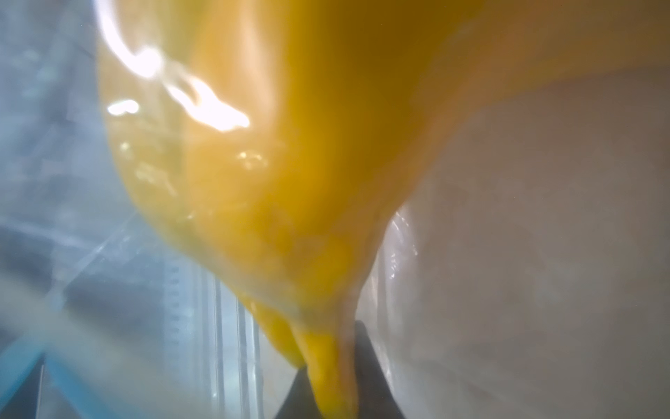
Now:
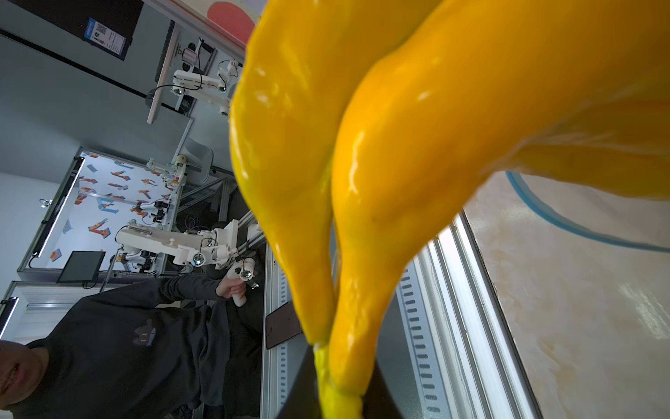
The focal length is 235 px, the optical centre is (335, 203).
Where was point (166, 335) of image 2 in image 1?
out of view
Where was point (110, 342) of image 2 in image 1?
out of view
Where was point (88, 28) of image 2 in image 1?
out of view
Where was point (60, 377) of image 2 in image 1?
out of view
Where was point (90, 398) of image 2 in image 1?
out of view
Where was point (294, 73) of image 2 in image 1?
moved
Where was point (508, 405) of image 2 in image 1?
moved
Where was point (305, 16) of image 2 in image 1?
moved
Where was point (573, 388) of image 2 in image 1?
out of view
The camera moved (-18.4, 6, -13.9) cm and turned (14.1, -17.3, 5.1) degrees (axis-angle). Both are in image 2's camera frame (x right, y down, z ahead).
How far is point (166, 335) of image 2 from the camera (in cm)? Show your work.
Same point in image 1: out of view, so can't triangulate
Depth ≈ 80.3 cm
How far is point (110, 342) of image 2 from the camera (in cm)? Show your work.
Same point in image 1: out of view, so can't triangulate
Depth ≈ 73.8 cm
